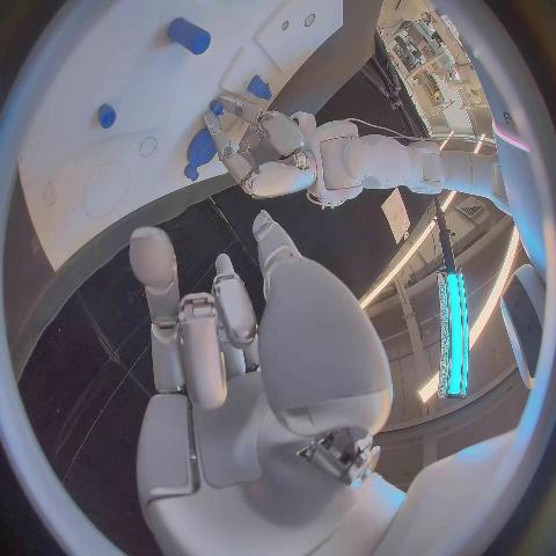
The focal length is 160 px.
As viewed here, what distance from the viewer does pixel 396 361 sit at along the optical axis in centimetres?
224.8

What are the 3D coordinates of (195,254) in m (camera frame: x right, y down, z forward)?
(-0.400, -0.098, 0.745)

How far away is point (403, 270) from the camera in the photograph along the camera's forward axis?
2.529 m

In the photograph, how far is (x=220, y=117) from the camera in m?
0.189

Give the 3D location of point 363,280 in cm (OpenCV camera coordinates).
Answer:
(71.9, 1.9, 112.6)

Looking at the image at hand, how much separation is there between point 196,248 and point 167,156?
640 mm

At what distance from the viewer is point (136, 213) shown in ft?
0.589

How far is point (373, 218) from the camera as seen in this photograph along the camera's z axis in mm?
984

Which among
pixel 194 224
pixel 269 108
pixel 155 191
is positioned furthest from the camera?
pixel 194 224

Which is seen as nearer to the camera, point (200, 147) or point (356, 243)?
point (200, 147)

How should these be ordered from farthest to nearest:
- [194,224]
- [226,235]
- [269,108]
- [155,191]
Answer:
[226,235], [194,224], [269,108], [155,191]

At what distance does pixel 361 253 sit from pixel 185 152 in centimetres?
118.6

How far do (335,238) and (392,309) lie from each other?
8.190ft

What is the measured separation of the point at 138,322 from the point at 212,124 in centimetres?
69.1

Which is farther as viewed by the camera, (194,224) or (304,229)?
(304,229)

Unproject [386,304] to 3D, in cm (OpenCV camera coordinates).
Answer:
(226.8, 42.0, 263.4)

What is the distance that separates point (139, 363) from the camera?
481 mm

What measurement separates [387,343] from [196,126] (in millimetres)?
3508

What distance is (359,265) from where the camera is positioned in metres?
1.091

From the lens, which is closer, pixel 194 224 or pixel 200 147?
pixel 200 147

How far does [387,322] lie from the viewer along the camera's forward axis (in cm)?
249.7

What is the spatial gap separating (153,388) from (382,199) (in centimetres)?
163.3

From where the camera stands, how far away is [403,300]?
6.968 feet
